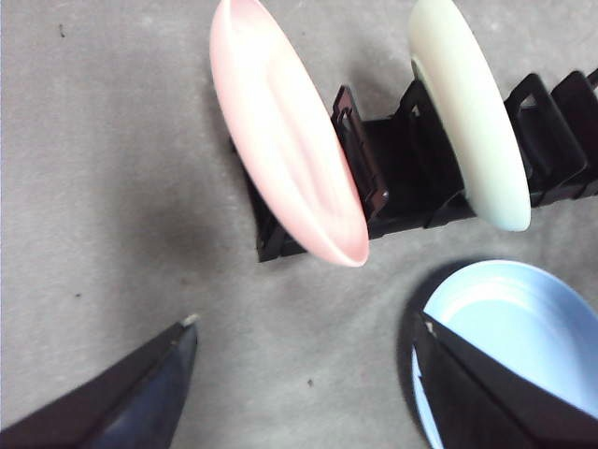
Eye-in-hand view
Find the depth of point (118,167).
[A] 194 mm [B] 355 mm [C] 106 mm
[B] 355 mm

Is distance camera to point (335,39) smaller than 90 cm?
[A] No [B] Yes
[B] Yes

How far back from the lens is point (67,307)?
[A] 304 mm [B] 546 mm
[A] 304 mm

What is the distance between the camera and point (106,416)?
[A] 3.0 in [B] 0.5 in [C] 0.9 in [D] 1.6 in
[A] 3.0 in

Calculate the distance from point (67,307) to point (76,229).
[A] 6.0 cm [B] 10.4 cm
[A] 6.0 cm

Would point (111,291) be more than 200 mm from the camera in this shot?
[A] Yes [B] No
[A] Yes

